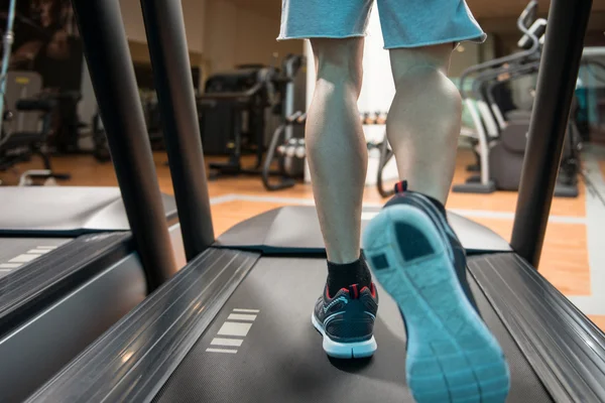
Operator: Determine the physical width of the navy blue running shoe located at [347, 321].
Robot: Around 4 in, I'd say.
Operator: How far from the camera would you say the navy blue running shoe located at [347, 321] is?
Robot: 42 in or so.
